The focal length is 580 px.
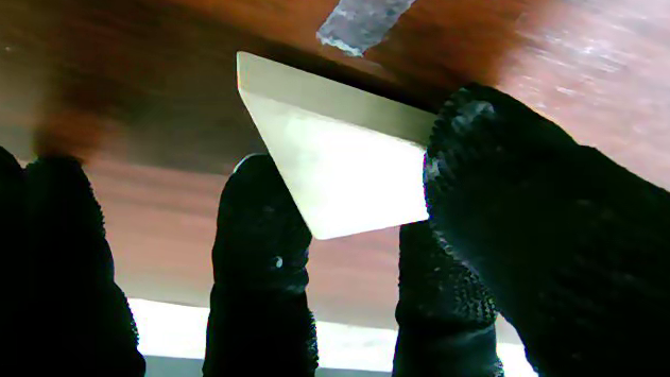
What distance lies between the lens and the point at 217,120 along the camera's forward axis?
109mm

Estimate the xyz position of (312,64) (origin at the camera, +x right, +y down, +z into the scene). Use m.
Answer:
(-0.004, -0.019, 0.088)

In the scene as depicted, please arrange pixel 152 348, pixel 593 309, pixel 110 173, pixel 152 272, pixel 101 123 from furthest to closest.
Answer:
1. pixel 152 348
2. pixel 152 272
3. pixel 110 173
4. pixel 101 123
5. pixel 593 309

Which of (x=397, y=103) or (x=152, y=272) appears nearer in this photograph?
(x=397, y=103)

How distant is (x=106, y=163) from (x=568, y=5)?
10.4 centimetres

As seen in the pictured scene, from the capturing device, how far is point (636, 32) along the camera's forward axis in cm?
8.0

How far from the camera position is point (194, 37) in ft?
0.272

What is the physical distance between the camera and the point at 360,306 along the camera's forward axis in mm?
347

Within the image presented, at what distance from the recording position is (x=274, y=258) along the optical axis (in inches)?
4.62

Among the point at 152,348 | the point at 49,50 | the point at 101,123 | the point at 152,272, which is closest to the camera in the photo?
the point at 49,50

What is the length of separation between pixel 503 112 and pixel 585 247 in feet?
0.066

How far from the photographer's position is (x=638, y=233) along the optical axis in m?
0.065

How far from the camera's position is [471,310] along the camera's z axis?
0.120m

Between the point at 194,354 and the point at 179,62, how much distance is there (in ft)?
1.130

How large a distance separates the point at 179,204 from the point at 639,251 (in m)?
0.127

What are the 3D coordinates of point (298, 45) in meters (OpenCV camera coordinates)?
(-0.005, -0.021, 0.084)

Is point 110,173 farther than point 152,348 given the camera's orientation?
No

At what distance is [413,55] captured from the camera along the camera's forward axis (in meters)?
0.087

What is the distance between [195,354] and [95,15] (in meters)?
0.355

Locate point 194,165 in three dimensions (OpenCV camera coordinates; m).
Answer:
(-0.033, -0.006, 0.134)

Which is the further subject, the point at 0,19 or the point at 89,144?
the point at 89,144

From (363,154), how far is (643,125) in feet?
0.161

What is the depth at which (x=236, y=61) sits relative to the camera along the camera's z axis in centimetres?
8.9
